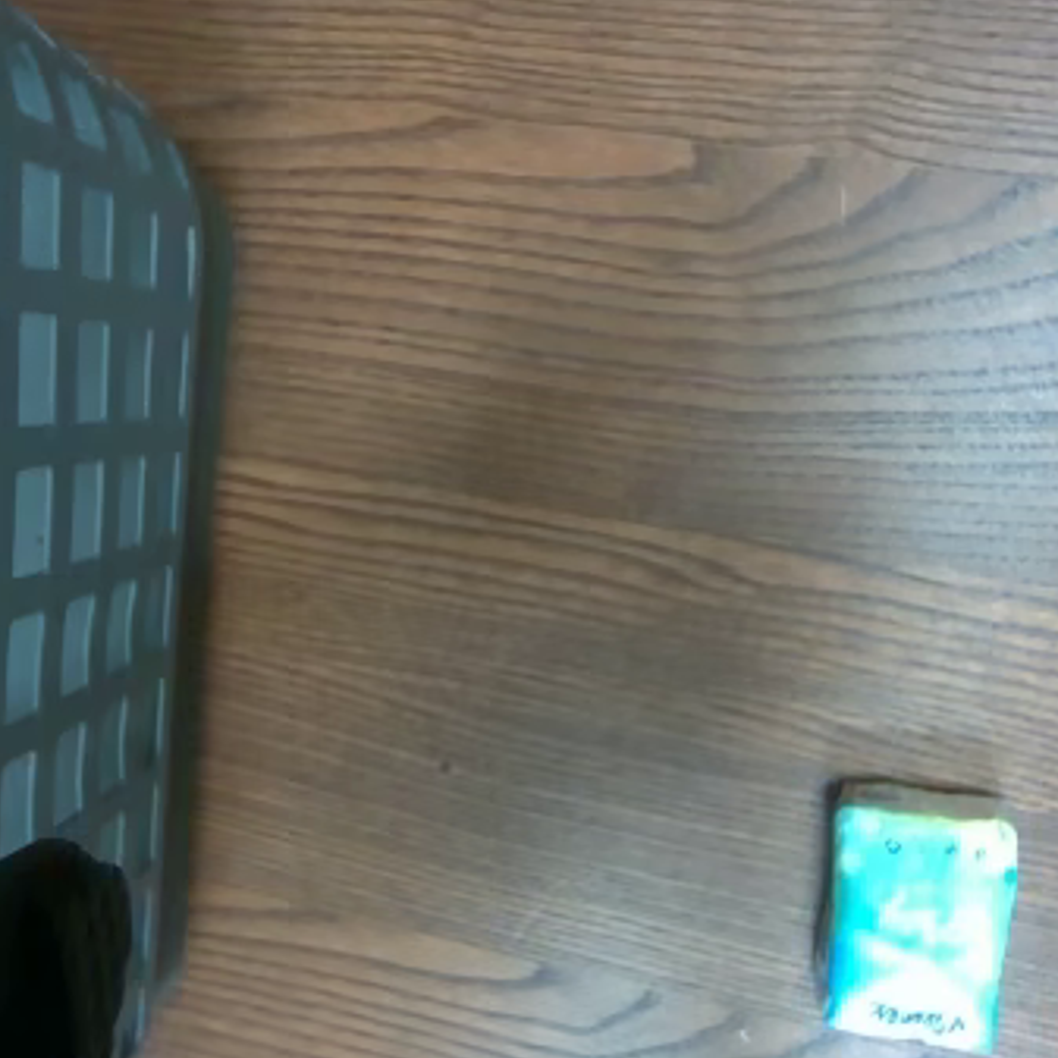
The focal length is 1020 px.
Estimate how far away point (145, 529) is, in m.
0.298
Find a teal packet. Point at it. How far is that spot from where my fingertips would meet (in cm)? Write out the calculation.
Where the fingertips would meet: pixel (583, 903), depth ~ 9.5 cm
Teal packet: pixel (921, 886), depth ~ 30.5 cm
Ahead = object depth - fingertip depth = 30.5 - 9.5 = 21.0 cm
Right of the fingertips ~ 9.9 cm
Down from the fingertips ~ 7.0 cm
Distance = sqrt(ahead**2 + right**2 + down**2) = sqrt(21.0**2 + 9.9**2 + 7.0**2) = 24.2 cm
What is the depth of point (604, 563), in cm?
33.9
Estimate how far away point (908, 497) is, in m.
0.319
